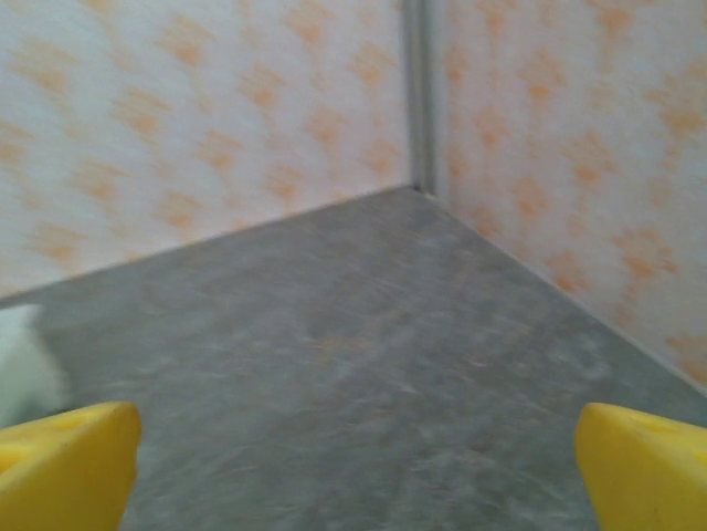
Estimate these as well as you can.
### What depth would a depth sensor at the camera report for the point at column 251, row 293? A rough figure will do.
437 millimeters

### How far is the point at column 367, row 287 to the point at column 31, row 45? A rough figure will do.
413 millimeters

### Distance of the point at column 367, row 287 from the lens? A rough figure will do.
422 millimeters

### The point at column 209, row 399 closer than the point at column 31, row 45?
yes

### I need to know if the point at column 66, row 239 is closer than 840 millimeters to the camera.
yes

